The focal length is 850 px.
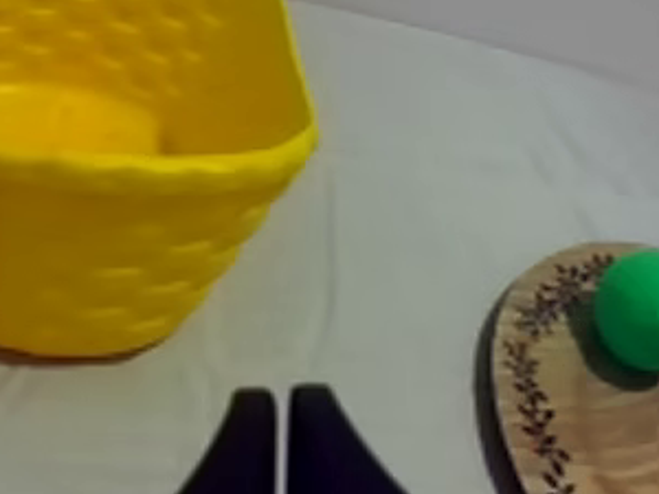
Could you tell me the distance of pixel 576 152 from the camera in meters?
0.658

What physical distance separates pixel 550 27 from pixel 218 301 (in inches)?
19.42

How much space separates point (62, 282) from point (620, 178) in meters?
0.475

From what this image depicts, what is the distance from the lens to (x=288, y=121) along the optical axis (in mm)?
357

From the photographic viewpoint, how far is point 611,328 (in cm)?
44.4

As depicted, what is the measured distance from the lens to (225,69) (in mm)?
458

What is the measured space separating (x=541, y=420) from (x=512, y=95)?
375 mm

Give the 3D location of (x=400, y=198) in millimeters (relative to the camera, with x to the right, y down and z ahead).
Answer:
(45, -30, 534)

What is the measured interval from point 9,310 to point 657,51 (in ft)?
2.285

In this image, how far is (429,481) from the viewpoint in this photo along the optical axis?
367 millimetres

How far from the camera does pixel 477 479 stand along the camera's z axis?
377 millimetres

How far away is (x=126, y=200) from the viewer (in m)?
0.288

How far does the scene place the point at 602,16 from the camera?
76.2cm

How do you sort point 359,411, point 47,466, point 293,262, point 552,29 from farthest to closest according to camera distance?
1. point 552,29
2. point 293,262
3. point 359,411
4. point 47,466

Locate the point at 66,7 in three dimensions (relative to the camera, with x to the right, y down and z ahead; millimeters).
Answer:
(-146, -136, 449)

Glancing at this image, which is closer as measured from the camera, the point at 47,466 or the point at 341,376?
the point at 47,466

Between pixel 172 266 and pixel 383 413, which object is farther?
pixel 383 413

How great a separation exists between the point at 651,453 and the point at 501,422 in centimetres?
9.6

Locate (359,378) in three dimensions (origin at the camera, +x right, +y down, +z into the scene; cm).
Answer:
(1.4, 6.3, 40.4)

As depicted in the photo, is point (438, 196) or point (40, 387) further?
point (438, 196)

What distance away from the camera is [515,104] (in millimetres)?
691

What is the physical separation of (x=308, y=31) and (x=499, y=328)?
340 mm

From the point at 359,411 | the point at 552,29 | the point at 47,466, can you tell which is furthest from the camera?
the point at 552,29
